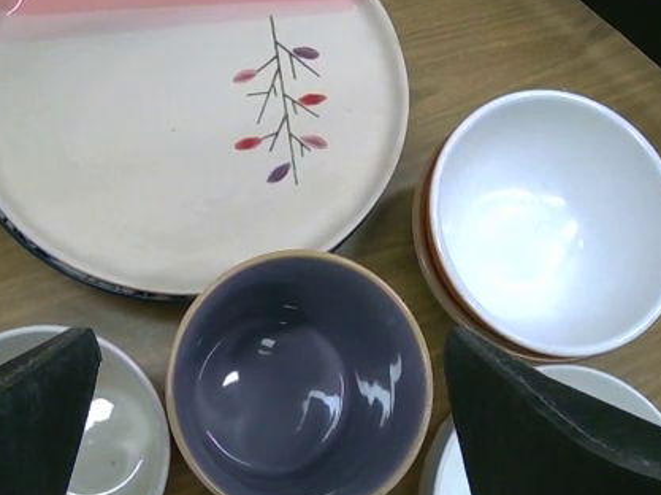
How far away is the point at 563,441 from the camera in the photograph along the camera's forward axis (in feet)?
0.282

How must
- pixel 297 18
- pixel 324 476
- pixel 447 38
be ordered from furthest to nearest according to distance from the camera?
1. pixel 447 38
2. pixel 297 18
3. pixel 324 476

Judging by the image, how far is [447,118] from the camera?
366 millimetres

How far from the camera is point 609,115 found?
28.7cm

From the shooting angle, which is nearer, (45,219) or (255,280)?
(255,280)

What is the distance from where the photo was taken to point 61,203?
266 mm

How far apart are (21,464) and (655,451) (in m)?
0.100

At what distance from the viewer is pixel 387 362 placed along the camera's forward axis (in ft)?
0.736

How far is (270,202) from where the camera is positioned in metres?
0.285

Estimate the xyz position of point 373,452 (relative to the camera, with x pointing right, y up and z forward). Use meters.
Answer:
(0.015, -0.072, 0.215)

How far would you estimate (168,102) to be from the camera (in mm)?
292

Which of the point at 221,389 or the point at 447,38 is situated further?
the point at 447,38

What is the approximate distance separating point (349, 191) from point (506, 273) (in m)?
0.083

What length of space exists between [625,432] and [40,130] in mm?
268

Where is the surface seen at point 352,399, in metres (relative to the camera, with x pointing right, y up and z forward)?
(0.010, -0.070, 0.286)

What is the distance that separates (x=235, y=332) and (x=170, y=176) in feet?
0.263

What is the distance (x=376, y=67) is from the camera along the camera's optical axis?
0.316 m
